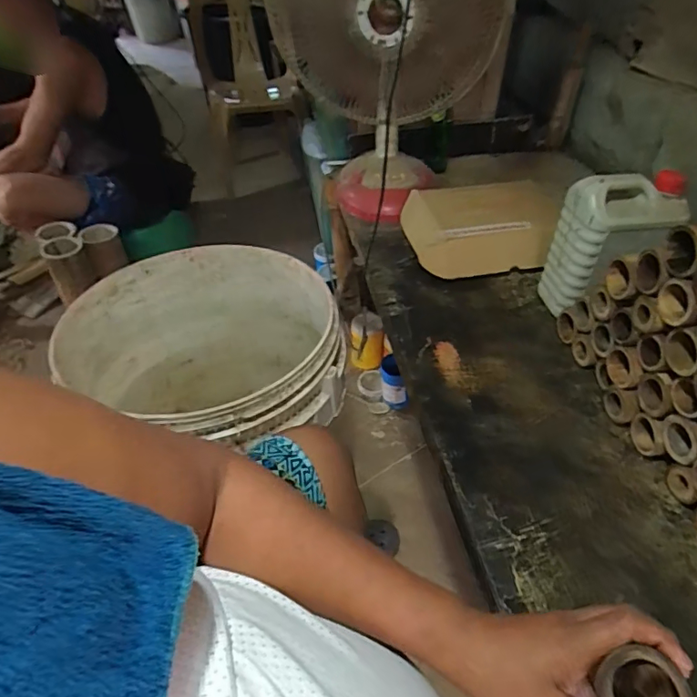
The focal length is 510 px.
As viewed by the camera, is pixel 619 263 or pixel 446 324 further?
pixel 446 324

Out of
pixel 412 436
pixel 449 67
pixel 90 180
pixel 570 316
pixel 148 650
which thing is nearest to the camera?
pixel 148 650

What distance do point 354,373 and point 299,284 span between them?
2.027ft

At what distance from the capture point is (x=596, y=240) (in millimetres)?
718

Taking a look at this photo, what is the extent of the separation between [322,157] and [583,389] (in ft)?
3.634

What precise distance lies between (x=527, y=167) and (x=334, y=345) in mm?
835

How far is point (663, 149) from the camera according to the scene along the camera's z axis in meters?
1.042

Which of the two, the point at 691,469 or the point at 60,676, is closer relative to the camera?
the point at 60,676

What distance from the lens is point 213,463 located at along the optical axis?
0.393 m

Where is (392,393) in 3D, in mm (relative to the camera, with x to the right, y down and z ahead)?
(127, 122, 1390)

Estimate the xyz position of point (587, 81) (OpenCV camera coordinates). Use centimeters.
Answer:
(62.7, -69.8, 125.2)

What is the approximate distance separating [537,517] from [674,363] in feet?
0.810

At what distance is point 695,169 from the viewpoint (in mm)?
942

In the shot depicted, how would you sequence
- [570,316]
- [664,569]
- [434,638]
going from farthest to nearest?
[570,316] → [664,569] → [434,638]

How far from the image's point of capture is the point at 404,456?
128.0 centimetres

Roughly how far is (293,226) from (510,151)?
0.985 m

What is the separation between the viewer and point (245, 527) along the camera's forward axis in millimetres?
380

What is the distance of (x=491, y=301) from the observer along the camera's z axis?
2.850 ft

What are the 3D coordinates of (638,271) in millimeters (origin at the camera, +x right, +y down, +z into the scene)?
(365, -96, 599)

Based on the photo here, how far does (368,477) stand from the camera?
125.6cm

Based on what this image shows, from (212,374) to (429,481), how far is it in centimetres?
55.5

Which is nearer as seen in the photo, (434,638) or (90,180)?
(434,638)

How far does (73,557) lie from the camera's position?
213 mm
